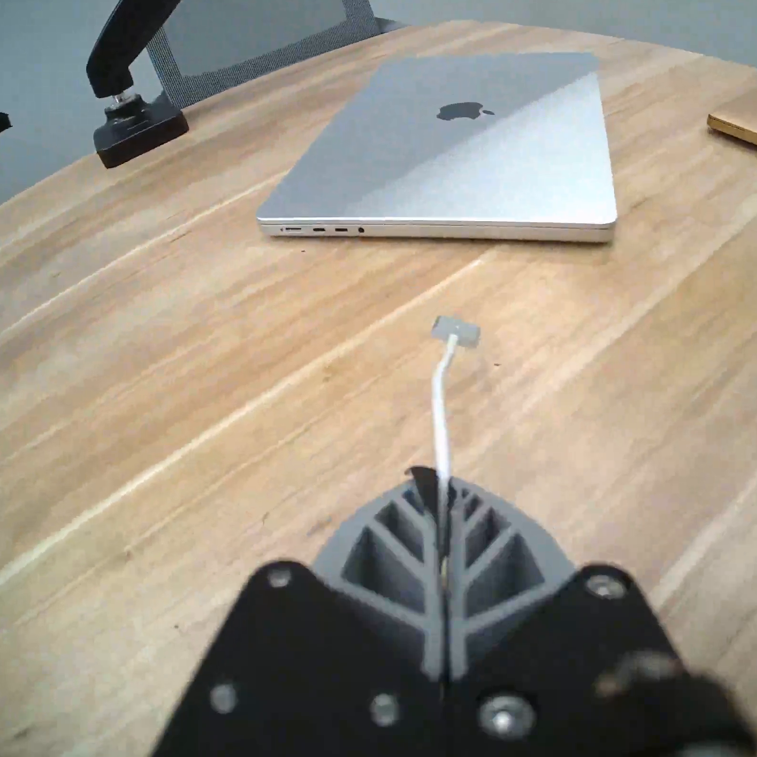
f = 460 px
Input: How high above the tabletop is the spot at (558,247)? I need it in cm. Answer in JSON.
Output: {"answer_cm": 0.0}
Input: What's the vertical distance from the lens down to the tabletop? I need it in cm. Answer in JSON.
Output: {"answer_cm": 16.3}
